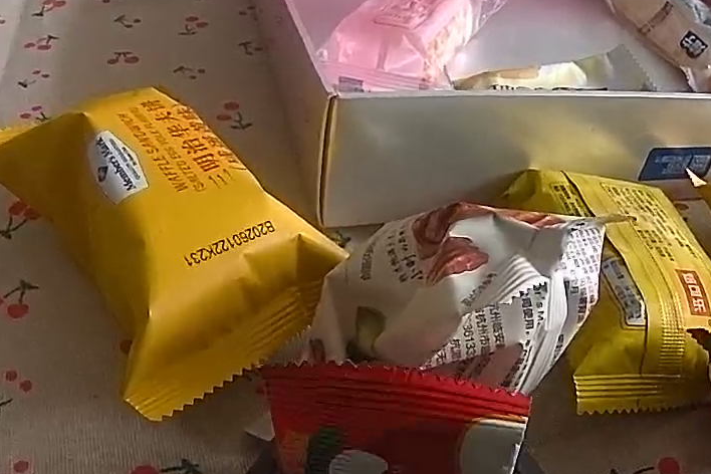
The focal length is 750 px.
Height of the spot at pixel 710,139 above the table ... 32 millimeters
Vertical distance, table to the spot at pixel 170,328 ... 28 millimeters
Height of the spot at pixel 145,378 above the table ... 22 millimeters
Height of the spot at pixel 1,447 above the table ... 0 millimeters
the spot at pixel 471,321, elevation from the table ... 57 millimeters
